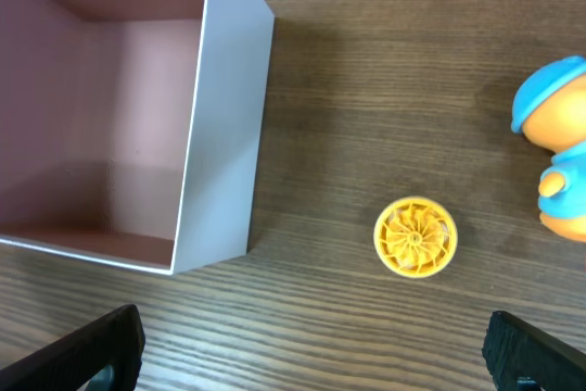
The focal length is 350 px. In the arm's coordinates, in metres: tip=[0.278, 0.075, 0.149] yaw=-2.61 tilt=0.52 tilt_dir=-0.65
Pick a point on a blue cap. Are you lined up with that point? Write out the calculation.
Blue cap: at (565, 70)
Where the gripper would land: (369, 254)
Error right in the image ≈ 0.111 m
Error up in the image ≈ 0.109 m
Image right, in the arm's axes = (cos(yaw), sin(yaw)) = (cos(-2.61), sin(-2.61)) = (-0.862, -0.507)
Image up, in the arm's axes = (-sin(yaw), cos(yaw)) = (0.507, -0.862)
Move = error right · image right + error up · image up = 0.111 · (-0.862, -0.507) + 0.109 · (0.507, -0.862) = (-0.040, -0.150) m
New position = tip + move = (0.278, 0.075) + (-0.040, -0.150) = (0.238, -0.075) m
Distance to move = √((-0.040)² + (-0.150)²) = 0.155 m
Lined up (within 0.02 m)? 0.155 ≥ 0.02, so no
